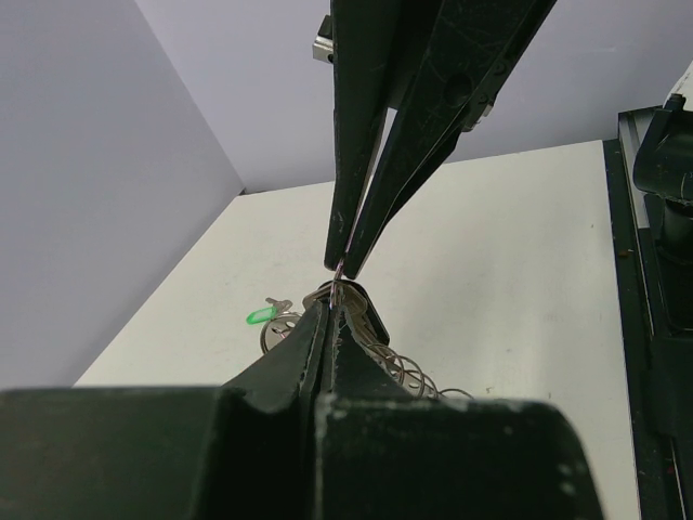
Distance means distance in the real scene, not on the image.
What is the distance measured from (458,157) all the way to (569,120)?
0.590ft

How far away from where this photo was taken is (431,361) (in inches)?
16.91

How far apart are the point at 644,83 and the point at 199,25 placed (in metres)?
0.713

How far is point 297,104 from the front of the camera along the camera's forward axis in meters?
0.789

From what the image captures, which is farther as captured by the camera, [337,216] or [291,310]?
[291,310]

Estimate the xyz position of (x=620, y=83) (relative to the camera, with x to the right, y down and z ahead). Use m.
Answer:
(0.387, -0.253, 0.588)

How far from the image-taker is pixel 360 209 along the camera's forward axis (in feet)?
0.535

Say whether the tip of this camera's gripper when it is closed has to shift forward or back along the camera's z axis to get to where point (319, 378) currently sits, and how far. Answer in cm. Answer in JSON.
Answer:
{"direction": "back", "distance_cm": 6.5}

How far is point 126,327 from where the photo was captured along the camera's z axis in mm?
697

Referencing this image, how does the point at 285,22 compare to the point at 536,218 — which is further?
the point at 285,22

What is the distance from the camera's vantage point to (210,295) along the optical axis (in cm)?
67.6

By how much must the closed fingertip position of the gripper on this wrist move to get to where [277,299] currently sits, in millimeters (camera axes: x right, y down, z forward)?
(-89, 32, 454)

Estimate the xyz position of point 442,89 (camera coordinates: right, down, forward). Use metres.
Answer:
(0.029, -0.051, 0.124)

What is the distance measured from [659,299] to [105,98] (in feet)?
2.668

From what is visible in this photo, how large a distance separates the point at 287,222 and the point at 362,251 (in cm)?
61.7

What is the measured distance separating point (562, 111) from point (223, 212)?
0.653m

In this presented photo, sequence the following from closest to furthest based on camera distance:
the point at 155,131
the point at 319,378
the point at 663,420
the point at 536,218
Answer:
the point at 319,378 → the point at 663,420 → the point at 536,218 → the point at 155,131

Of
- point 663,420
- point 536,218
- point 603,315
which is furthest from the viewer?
point 536,218

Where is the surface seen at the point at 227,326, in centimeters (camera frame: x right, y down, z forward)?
(-16.3, 8.7, 59.8)

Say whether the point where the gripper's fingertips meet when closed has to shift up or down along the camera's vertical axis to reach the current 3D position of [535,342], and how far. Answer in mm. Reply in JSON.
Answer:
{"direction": "down", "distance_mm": 57}

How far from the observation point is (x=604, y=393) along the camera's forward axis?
0.343 meters

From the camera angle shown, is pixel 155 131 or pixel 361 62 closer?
pixel 361 62

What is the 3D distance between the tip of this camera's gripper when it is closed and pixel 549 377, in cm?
30.0

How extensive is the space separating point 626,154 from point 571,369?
1.148 ft

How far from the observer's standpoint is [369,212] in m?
0.150

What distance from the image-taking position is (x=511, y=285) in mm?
464

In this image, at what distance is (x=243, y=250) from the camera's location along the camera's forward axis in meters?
0.748
